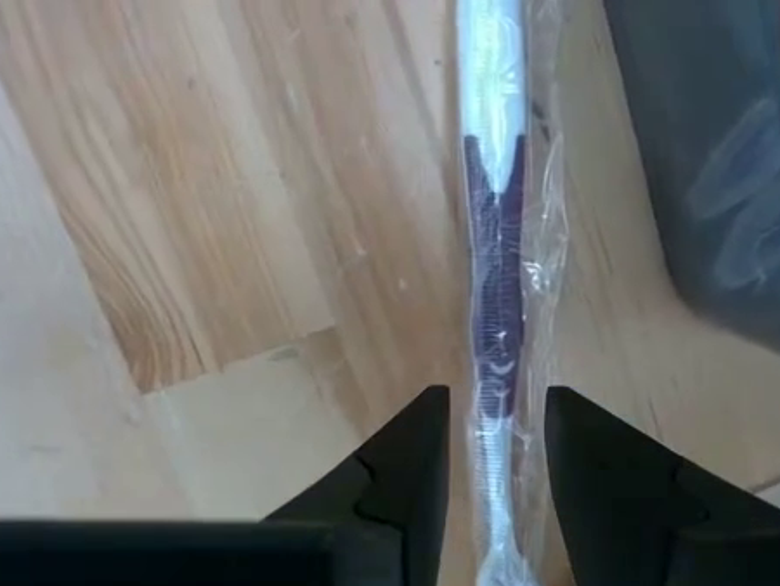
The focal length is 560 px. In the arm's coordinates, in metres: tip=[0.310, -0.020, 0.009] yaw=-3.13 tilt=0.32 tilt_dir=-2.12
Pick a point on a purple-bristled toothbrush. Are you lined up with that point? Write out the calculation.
Purple-bristled toothbrush: at (477, 32)
Where the gripper would land: (480, 388)
Error right in the image ≈ -0.002 m
Error up in the image ≈ 0.075 m
Image right, in the arm's axes = (cos(yaw), sin(yaw)) = (cos(-3.13), sin(-3.13)) = (-1.000, -0.012)
Image up, in the arm's axes = (-sin(yaw), cos(yaw)) = (0.012, -1.000)
Move = error right × image right + error up × image up = -0.002 × (-1.000, -0.012) + 0.075 × (0.012, -1.000) = (0.003, -0.075) m
Target = tip + move = (0.310, -0.020) + (0.003, -0.075) = (0.313, -0.095) m
Distance to move = √(0.003² + (-0.075)²) = 0.075 m
Lined up (within 0.02 m)? 0.075 ≥ 0.02, so no
